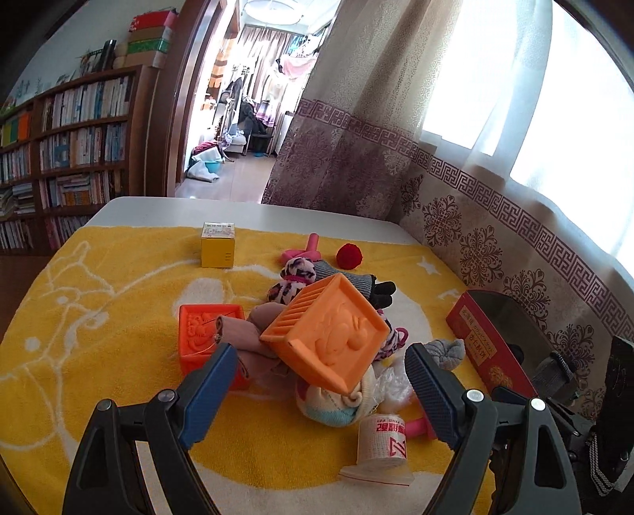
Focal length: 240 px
The spot at x=242, y=197: less than 400 centimetres from camera? Answer in JSON. -> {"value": true}
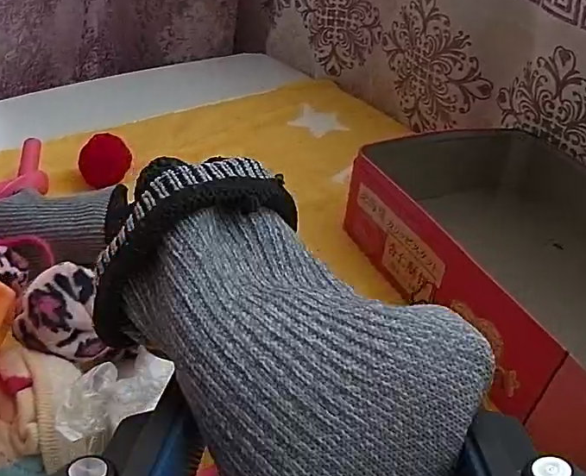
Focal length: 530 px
The spot at x=285, y=383: less than 6 centimetres from camera? Answer in JSON. -> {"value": false}
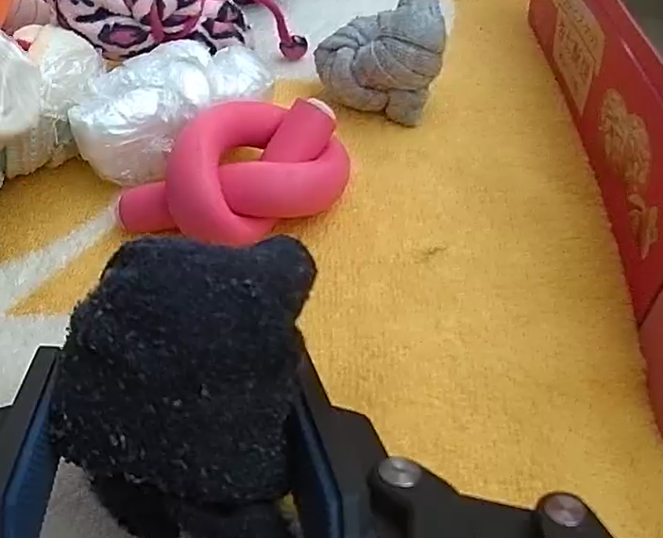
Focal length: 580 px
The spot at x=477, y=101: less than 40 centimetres from camera? Answer in JSON. -> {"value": true}
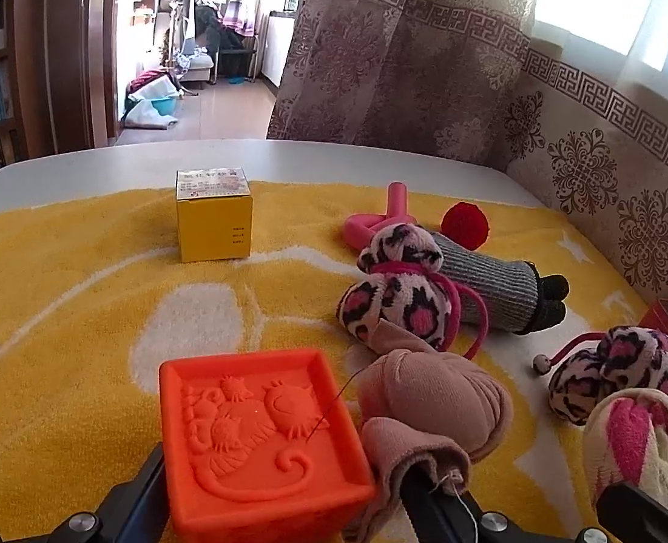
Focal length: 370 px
The spot at x=357, y=230: less than 51 centimetres from camera? Answer in JSON. -> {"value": true}
